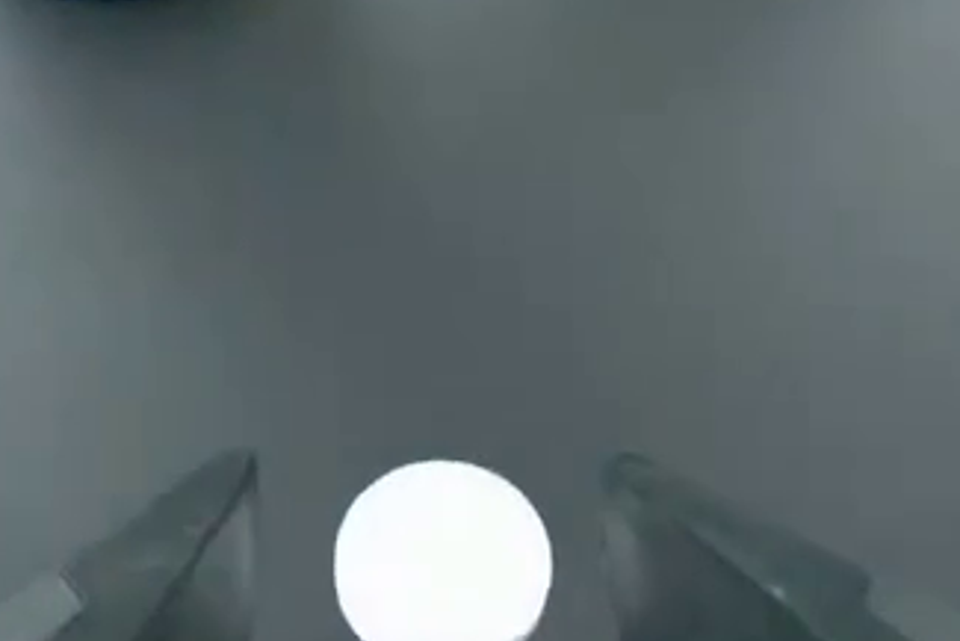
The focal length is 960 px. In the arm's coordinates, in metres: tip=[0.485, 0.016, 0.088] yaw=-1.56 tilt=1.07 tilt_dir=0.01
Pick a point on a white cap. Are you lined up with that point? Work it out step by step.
White cap: at (444, 553)
Where the gripper would land if it went straight down: (428, 542)
Error right in the picture ≈ 0.001 m
Error up in the picture ≈ -0.002 m
Picture right, in the arm's axes = (cos(yaw), sin(yaw)) = (cos(-1.56), sin(-1.56)) = (0.011, -1.000)
Picture up, in the arm's axes = (-sin(yaw), cos(yaw)) = (1.000, 0.011)
Move = error right · picture right + error up · picture up = 0.001 · (0.011, -1.000) + (-0.002) · (1.000, 0.011) = (-0.002, -0.001) m
New position = tip + move = (0.485, 0.016) + (-0.002, -0.001) = (0.483, 0.015) m
Distance to move = √((-0.002)² + (-0.001)²) = 0.002 m
Lined up (within 0.02 m)? 0.002 < 0.02, so yes
